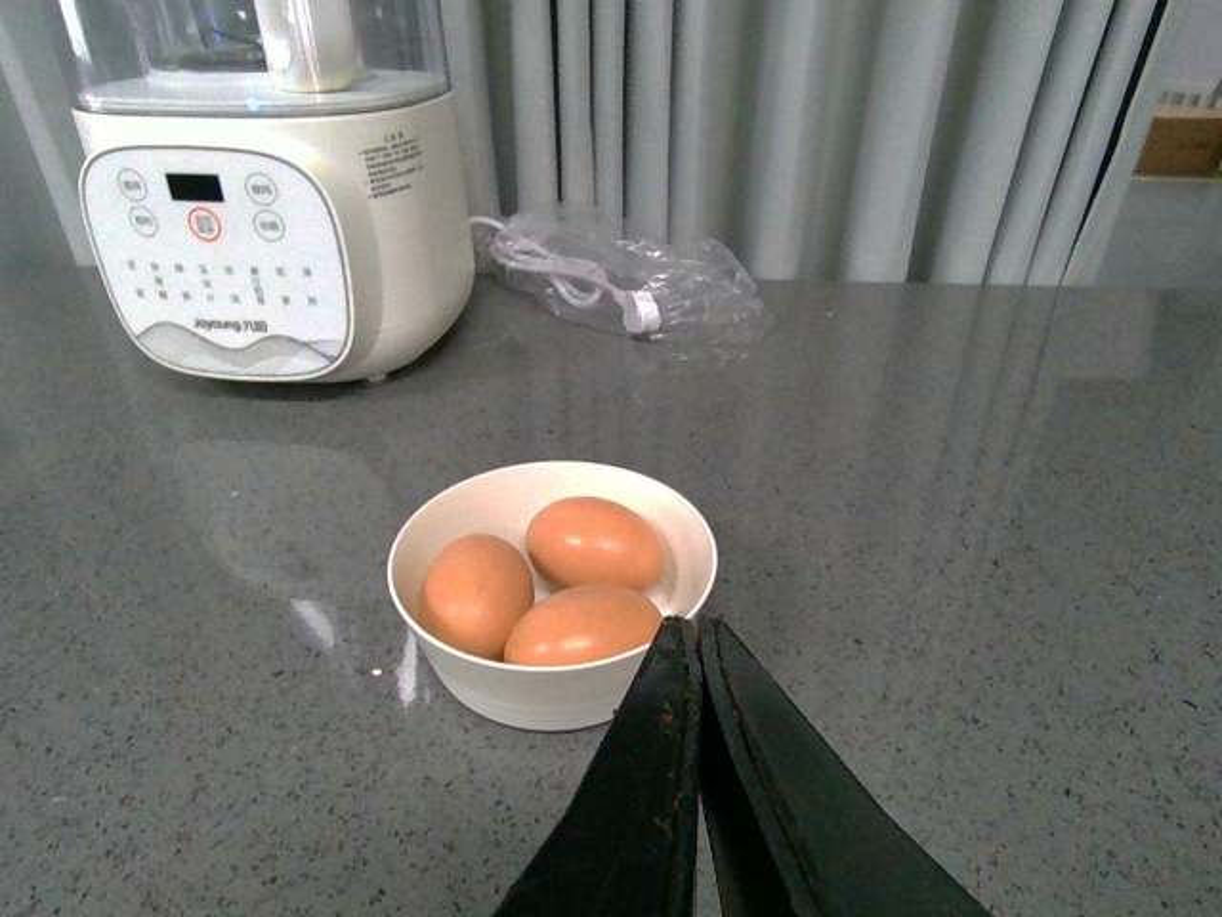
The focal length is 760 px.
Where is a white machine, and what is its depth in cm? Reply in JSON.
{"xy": [273, 201], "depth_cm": 40.0}
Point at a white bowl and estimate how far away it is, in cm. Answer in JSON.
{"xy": [558, 698], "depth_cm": 24.2}
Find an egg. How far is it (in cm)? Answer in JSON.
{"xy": [478, 587], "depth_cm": 27.0}
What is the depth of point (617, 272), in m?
0.578
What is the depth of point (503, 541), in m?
0.295
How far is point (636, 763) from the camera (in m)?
0.072
